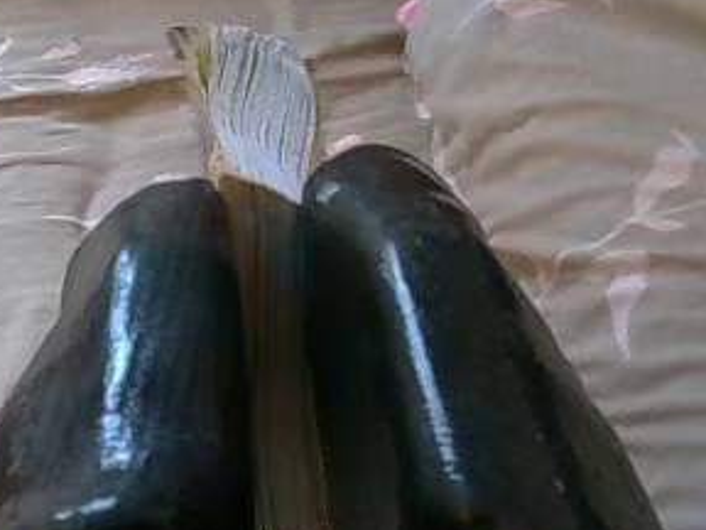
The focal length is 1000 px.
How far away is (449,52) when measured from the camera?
64.2cm

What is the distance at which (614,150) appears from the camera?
1.706ft

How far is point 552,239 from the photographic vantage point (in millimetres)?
507

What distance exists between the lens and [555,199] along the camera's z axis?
1.704 ft

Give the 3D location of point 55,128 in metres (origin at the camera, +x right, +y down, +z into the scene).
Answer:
(-0.222, -0.101, 0.703)

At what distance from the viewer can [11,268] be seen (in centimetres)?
60.0

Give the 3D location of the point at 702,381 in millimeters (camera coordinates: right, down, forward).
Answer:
(142, 48, 419)

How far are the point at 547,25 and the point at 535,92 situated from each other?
54mm

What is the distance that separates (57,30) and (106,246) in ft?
2.506

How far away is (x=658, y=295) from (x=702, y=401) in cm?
5.8

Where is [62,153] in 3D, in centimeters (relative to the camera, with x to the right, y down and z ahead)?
(-21.1, -8.0, 68.4)

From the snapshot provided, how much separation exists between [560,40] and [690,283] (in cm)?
19.5

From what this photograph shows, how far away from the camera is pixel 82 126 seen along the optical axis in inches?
27.79

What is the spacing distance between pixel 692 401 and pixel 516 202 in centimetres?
16.2

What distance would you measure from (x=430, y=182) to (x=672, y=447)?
1.171ft

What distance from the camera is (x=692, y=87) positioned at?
540mm

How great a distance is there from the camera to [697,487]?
39.6cm

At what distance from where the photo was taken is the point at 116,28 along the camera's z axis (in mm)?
788
